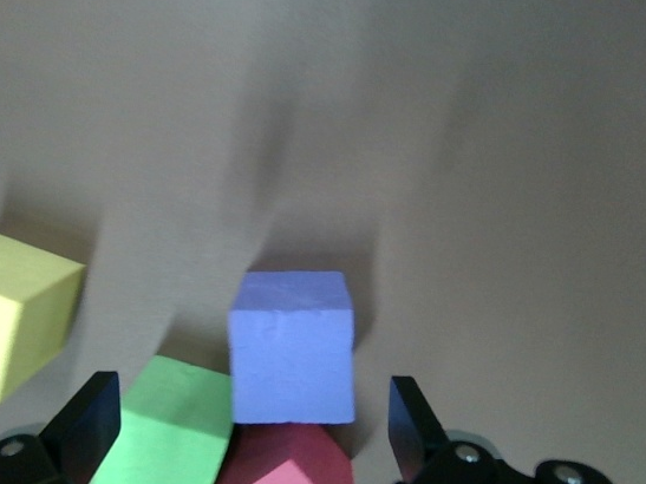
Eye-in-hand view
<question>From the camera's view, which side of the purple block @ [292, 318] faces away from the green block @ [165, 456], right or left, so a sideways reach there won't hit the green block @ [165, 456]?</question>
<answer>right</answer>
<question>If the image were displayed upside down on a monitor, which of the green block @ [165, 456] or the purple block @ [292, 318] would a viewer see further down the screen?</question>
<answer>the purple block</answer>
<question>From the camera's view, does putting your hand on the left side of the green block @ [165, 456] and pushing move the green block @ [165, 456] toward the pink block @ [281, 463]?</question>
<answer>yes</answer>
